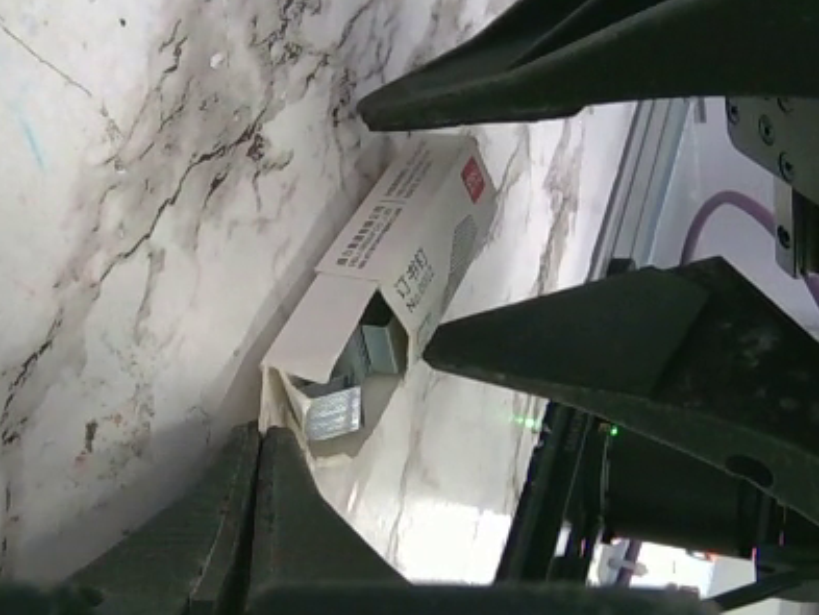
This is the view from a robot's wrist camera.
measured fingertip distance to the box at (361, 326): 0.030 m
